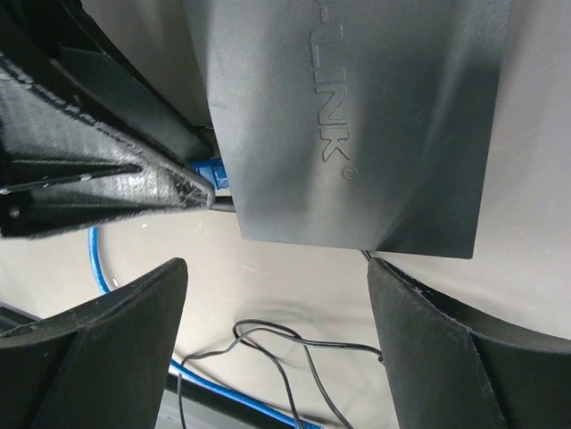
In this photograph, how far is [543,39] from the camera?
112 millimetres

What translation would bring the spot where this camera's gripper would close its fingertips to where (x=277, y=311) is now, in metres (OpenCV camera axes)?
(-0.001, 0.044, 0.089)

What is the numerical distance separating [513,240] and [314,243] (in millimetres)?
87

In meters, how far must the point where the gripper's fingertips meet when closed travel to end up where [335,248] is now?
0.052

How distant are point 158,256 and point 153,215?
3.7 cm

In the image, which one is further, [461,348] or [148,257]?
[148,257]

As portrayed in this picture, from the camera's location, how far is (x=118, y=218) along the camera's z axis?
0.144m

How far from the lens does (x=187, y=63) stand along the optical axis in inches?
6.36

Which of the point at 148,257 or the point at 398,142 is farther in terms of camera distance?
the point at 148,257

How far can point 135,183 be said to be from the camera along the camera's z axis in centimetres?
13.9

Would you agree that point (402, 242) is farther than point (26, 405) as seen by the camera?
Yes

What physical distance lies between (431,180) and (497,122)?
0.036 meters

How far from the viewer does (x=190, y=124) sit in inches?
6.84

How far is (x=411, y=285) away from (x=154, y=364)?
85mm

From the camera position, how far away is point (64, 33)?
135mm

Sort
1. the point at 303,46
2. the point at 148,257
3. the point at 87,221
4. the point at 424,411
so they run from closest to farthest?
the point at 424,411
the point at 303,46
the point at 87,221
the point at 148,257

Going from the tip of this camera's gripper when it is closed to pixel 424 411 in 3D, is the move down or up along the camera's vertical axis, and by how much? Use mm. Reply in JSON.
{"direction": "down", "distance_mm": 31}

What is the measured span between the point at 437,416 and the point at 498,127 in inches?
4.07

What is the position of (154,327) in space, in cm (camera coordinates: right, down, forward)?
(-4.1, 3.5, 10.9)

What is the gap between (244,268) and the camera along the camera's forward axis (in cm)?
22.6

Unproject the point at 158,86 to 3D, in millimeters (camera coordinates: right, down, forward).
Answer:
(-64, -66, 174)

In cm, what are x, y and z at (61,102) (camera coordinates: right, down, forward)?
(-6.8, -3.5, 10.4)

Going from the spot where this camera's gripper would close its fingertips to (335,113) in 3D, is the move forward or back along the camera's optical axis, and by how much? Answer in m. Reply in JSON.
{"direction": "back", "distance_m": 0.026}

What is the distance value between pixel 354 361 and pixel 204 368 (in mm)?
154

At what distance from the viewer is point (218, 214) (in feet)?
0.684

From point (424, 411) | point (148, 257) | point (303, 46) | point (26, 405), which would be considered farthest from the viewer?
point (148, 257)

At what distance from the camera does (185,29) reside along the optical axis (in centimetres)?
15.3
